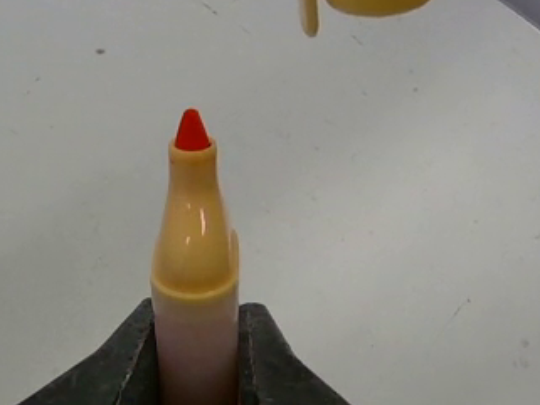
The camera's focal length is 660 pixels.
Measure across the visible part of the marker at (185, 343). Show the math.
Real span ≈ 1.4 cm
Opposite edges: (157, 343), (236, 343)
Span in the image = 236 - 157 = 79 px
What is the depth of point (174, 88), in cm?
50.2
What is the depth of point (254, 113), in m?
0.51
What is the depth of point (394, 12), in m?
0.08
